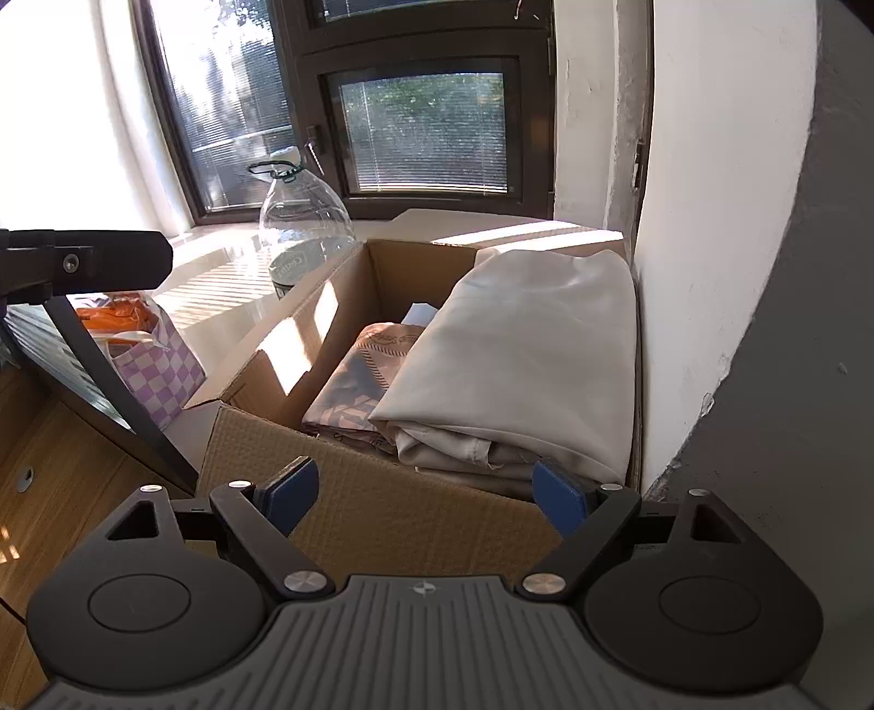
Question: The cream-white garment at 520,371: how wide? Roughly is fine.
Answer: Around 7in.

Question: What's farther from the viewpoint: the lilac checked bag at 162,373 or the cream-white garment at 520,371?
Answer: The lilac checked bag.

